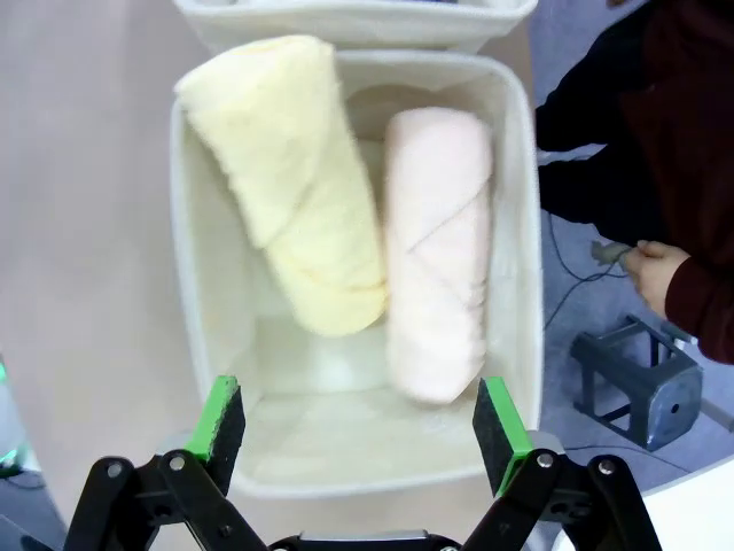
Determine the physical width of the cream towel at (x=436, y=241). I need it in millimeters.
roughly 73 millimeters
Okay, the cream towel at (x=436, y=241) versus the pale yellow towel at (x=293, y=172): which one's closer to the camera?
the pale yellow towel
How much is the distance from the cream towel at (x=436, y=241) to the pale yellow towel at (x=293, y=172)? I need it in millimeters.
roughly 112 millimeters
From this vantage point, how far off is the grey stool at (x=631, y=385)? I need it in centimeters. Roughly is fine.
roughly 110 centimeters
